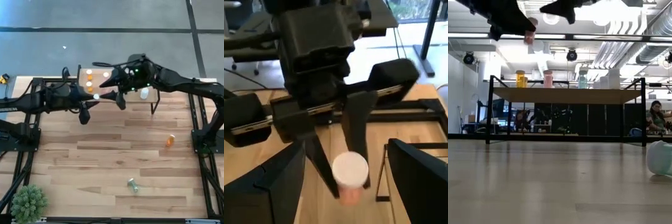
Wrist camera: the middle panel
- Still short of the pink bottle at (350, 175) after the jaws advance 2 cm straight ahead? Return JSON.
- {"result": true}
- State the up/down offset of the pink bottle at (350, 175) from the gripper's pointing line in the end effector's frame. [centimetres] Return JSON. Use signs: + is down.
- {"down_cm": 4.8}
